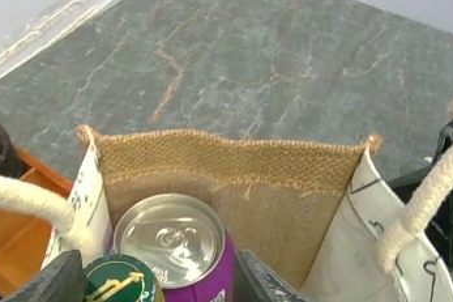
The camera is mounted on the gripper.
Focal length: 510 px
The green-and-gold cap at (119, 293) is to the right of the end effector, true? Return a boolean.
False

